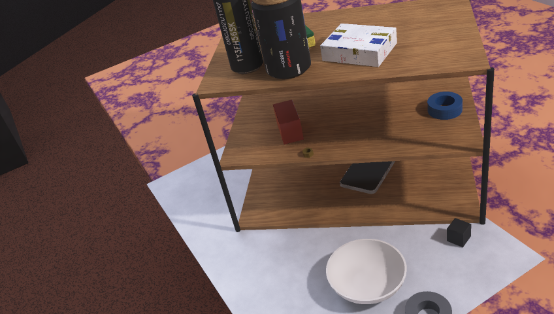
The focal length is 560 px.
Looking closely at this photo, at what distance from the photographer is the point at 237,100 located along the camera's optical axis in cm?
139.9

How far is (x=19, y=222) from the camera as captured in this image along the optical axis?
7.255 feet

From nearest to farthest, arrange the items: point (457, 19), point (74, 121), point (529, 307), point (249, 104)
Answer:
point (529, 307) → point (457, 19) → point (249, 104) → point (74, 121)

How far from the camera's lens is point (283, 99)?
1.073m

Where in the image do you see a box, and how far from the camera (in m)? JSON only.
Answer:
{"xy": [288, 122], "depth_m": 0.934}

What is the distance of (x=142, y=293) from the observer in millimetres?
1805

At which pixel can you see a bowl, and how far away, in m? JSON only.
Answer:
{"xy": [366, 271], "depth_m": 0.901}

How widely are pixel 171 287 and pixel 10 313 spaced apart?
21.35 inches

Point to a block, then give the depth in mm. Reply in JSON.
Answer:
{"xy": [458, 232], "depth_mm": 893}

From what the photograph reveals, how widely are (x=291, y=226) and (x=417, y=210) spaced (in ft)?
0.726

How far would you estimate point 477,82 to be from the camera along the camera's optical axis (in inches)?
49.91

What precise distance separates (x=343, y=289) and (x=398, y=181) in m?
0.264

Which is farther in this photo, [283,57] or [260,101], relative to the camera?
[260,101]

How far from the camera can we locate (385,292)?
861mm

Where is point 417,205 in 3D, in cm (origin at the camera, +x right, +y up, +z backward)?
(24.7, -8.5, -98.8)

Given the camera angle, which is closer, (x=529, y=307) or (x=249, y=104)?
(x=529, y=307)

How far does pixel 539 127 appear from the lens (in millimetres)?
1108

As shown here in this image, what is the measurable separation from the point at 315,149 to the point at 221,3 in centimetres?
28.1

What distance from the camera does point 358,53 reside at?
0.824m

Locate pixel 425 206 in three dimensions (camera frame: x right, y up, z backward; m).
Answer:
(0.260, -0.086, -0.984)
